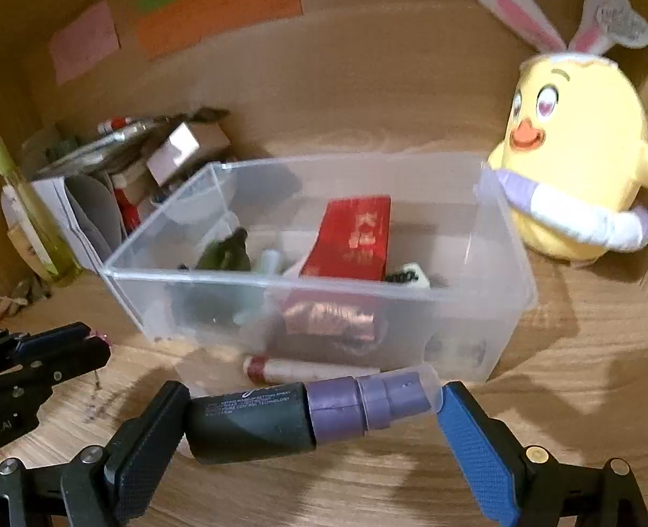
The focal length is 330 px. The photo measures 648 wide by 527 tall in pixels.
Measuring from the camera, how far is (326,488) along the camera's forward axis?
14.0 centimetres

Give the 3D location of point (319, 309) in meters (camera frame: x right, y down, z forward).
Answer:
(-0.002, 0.023, 0.162)

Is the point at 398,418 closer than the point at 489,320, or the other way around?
the point at 398,418

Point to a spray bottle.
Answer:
(296,419)

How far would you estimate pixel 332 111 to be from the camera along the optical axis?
0.34m

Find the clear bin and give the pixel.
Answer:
[318,312]

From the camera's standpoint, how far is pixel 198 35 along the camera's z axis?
294 millimetres

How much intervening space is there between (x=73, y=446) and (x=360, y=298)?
23.3cm

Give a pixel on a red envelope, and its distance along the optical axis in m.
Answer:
[355,239], 0.242 m

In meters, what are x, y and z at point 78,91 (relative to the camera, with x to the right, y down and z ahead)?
(-0.360, -0.272, 0.346)

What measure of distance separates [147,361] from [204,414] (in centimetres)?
16.4

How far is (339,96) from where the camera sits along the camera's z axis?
1.065ft

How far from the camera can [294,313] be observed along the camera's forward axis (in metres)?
0.17

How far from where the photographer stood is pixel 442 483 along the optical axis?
0.13 meters

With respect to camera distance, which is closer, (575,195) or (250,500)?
(250,500)

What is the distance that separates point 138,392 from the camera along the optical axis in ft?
0.66

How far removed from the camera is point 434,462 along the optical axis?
0.464ft

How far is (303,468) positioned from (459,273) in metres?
0.18

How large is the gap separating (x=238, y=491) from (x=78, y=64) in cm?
54.9
